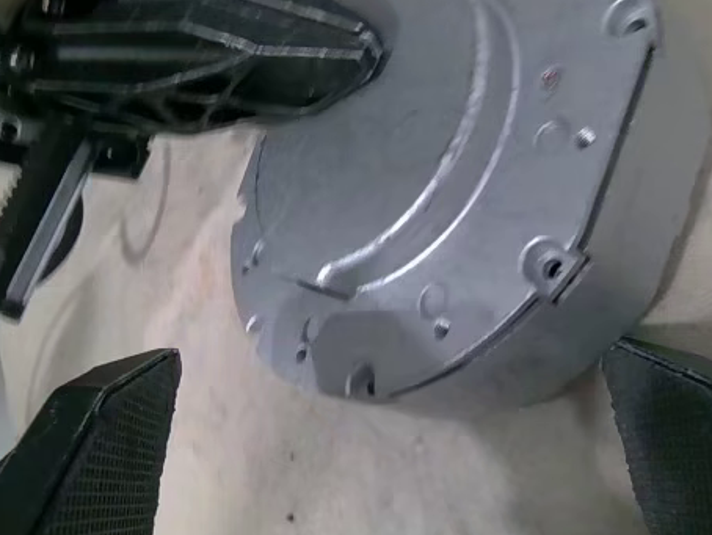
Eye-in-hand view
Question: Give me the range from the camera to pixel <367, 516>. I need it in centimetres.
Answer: Pixel <367, 516> sits about 13cm away.

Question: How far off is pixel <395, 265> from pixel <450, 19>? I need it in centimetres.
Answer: About 4cm, straight-line.

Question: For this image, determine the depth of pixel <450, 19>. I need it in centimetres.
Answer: I'd say 11cm.

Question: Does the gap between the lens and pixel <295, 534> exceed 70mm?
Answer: yes

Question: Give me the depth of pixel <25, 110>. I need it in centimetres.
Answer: About 14cm from the camera.

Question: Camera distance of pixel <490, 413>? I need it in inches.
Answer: That's 4in.

